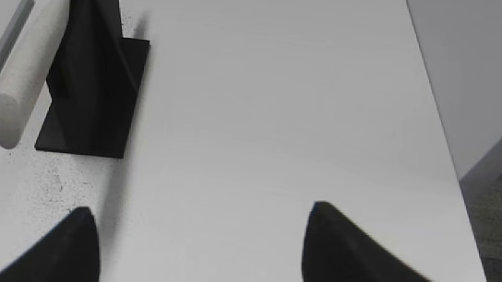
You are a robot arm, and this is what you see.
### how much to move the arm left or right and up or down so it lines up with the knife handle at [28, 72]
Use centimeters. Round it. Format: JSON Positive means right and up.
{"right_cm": -10, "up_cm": 0}

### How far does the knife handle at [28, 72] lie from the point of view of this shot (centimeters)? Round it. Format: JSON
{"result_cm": 26}

